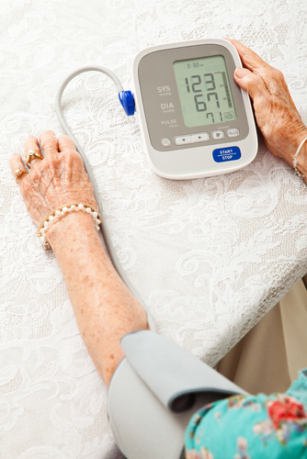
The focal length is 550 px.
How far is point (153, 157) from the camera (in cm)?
60.8
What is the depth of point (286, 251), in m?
0.579
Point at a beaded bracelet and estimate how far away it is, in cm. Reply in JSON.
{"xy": [61, 214], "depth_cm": 57.1}
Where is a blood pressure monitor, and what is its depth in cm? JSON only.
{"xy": [193, 109], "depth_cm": 62.1}
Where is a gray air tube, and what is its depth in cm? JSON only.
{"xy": [92, 177], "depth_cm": 61.2}
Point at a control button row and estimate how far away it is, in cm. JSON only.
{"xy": [204, 137], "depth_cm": 61.7}
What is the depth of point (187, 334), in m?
0.538
